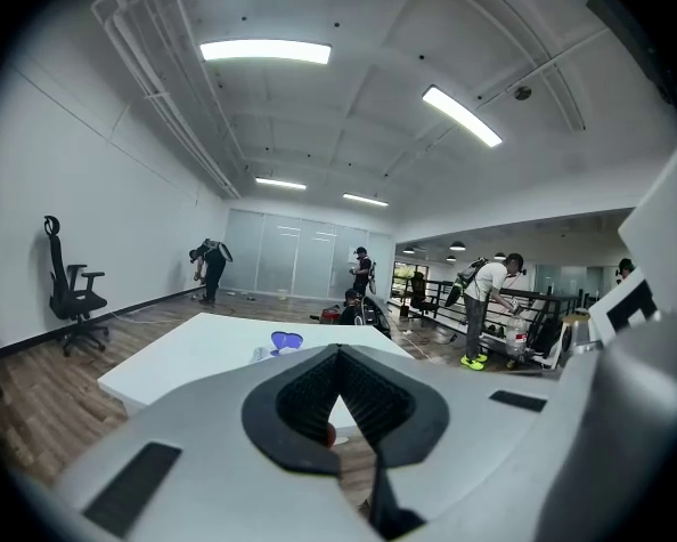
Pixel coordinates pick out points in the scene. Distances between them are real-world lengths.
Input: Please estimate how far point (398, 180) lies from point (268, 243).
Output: About 404 centimeters
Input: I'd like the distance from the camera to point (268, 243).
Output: About 457 centimeters
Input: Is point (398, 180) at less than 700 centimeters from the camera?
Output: Yes
